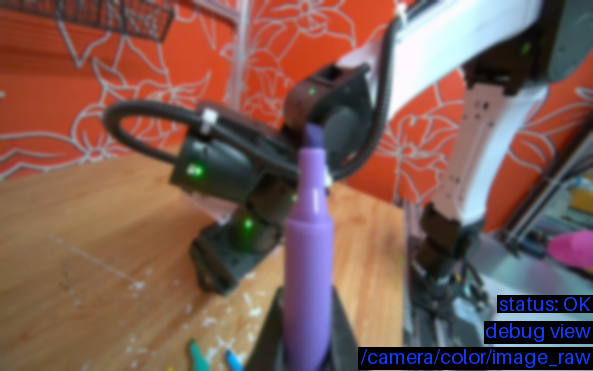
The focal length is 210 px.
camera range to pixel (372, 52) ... 17.7 cm
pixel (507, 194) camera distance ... 57.4 cm
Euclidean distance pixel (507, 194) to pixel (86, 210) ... 96.9 cm
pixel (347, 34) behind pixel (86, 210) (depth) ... 28.2 cm
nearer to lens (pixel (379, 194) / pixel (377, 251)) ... Pixel (377, 251)
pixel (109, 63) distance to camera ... 47.0 cm
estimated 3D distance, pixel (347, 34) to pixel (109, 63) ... 62.8 cm
